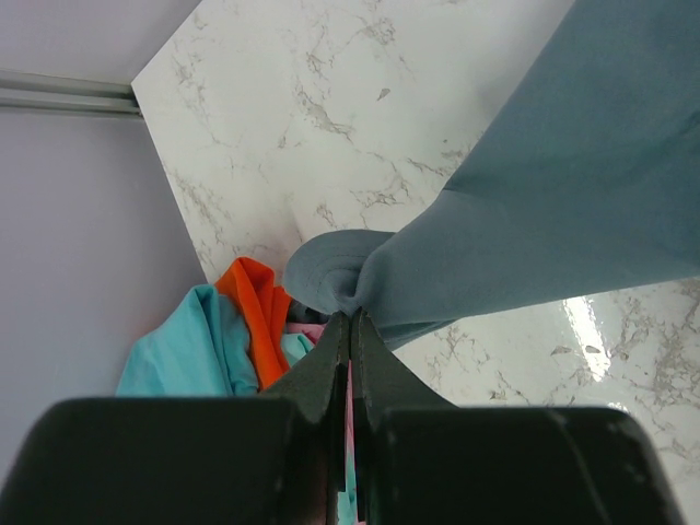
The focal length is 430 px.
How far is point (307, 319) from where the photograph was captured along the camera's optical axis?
366 millimetres

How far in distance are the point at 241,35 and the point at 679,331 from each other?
1.361 feet

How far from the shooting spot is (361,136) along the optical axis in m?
0.347

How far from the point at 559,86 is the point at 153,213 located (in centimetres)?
47.4

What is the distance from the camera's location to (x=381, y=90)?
32.9 cm

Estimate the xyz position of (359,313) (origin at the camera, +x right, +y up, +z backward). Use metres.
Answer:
(0.001, -0.016, -0.137)

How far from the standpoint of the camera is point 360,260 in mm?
179

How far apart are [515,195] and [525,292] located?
5.5 centimetres

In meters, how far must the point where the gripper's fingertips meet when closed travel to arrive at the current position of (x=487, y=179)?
0.128

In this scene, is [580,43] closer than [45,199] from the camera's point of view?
Yes

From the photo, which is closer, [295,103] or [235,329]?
[235,329]

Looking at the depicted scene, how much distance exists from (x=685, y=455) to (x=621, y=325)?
3.62 inches

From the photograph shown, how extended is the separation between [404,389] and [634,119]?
0.210 m

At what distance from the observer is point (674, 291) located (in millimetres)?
255

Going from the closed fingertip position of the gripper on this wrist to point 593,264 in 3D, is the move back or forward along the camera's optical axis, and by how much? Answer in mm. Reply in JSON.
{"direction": "forward", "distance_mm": 66}

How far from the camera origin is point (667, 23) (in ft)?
0.675

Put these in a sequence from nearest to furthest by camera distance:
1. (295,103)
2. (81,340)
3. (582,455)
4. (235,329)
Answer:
(582,455), (235,329), (295,103), (81,340)

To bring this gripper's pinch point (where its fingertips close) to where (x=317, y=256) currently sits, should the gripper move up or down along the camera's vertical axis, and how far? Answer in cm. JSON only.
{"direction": "up", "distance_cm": 2.2}

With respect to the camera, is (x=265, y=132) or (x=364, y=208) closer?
(x=364, y=208)

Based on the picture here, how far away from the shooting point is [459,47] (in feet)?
0.952

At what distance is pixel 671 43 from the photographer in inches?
8.11

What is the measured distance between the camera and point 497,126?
23.2 cm

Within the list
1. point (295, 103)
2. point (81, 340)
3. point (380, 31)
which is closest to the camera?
point (380, 31)

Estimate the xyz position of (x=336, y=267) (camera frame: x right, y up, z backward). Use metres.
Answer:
(-0.008, -0.001, -0.178)

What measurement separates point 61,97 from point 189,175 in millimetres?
159

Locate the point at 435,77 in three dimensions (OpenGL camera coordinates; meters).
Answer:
(0.057, 0.133, -0.304)

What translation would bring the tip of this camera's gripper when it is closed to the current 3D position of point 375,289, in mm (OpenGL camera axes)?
(9, 9, -12)
